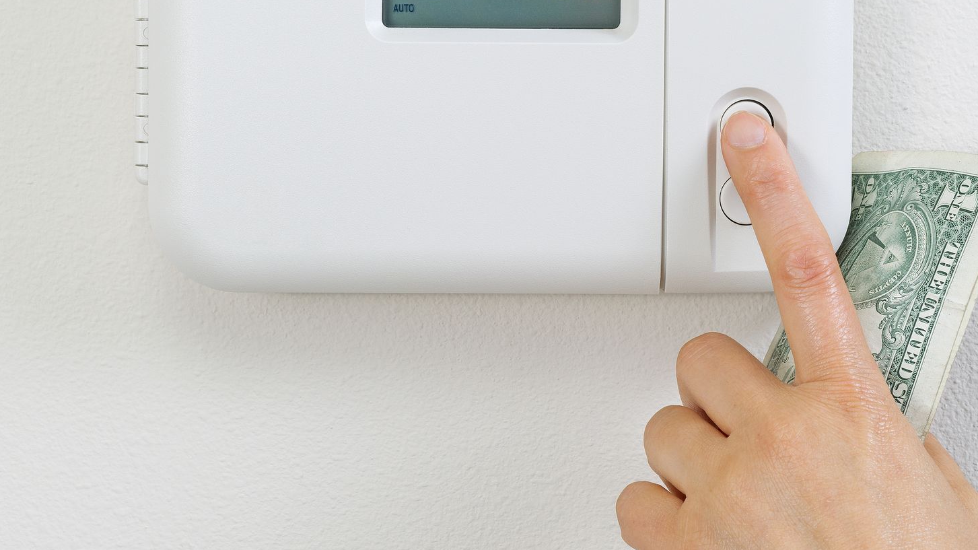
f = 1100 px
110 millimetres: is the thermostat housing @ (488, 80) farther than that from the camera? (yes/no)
Yes.
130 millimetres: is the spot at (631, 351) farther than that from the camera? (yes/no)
Yes.
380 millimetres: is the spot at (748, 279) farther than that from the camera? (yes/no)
No.
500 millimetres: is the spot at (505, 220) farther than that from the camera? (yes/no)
No.
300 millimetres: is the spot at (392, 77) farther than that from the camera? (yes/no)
No.
